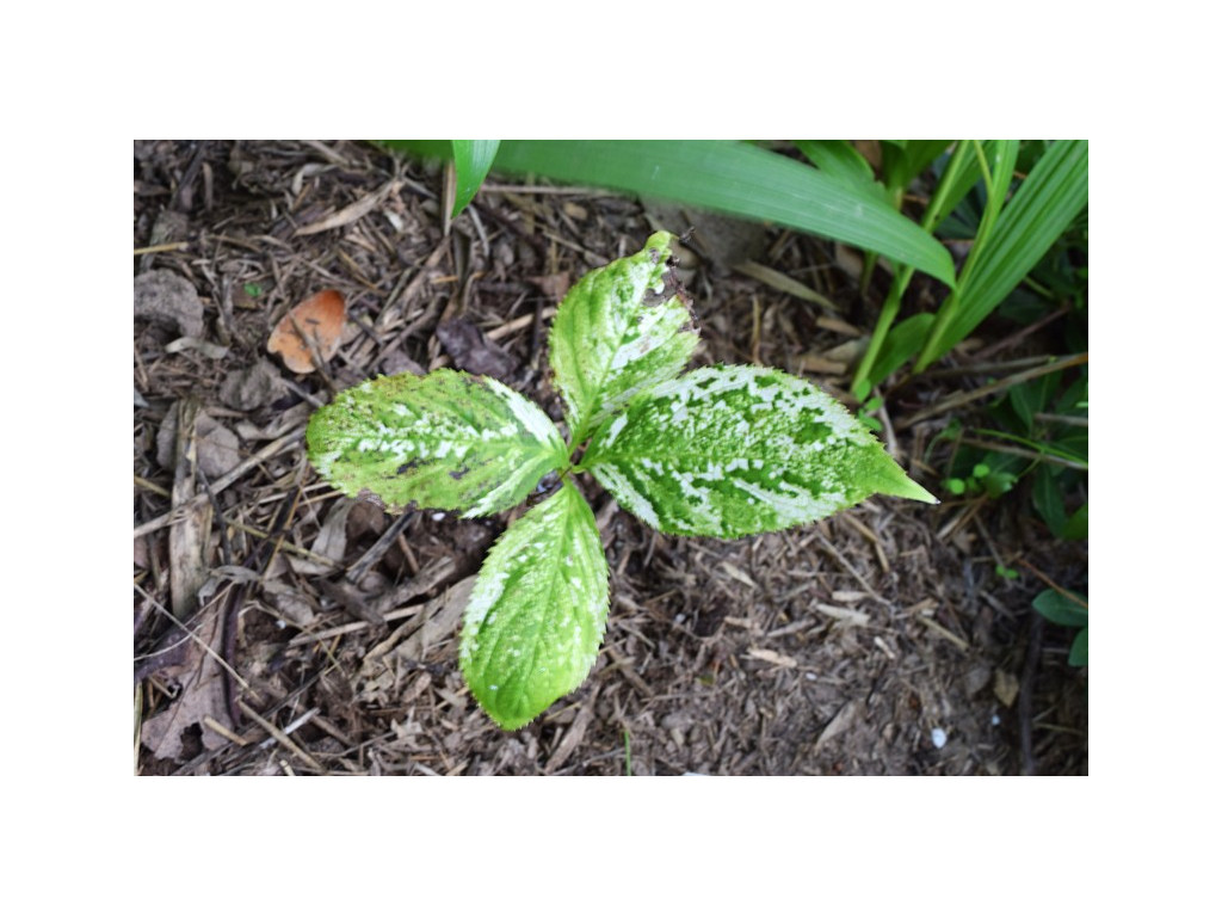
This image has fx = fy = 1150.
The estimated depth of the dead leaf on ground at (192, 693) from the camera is 16.7 in.
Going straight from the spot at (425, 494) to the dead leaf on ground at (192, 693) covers 5.2 in.
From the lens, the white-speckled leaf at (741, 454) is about 14.4 in away.
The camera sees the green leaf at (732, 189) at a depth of 17.0 in.
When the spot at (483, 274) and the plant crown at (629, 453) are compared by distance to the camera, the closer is the plant crown at (629, 453).
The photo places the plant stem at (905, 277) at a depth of 18.9 in.
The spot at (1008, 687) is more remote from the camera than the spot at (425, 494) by 5.1 in.
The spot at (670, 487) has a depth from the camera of 14.7 in.
